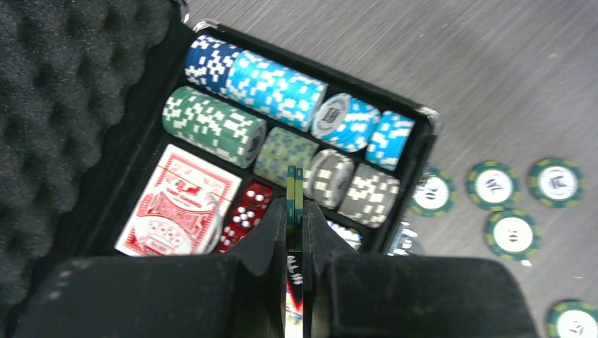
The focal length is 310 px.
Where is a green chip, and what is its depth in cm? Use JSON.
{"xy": [555, 179], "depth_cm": 23.8}
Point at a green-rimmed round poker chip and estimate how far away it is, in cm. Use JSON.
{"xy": [511, 234], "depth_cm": 23.5}
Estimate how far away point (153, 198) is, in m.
0.230
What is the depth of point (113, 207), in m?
0.222
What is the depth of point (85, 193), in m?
0.221
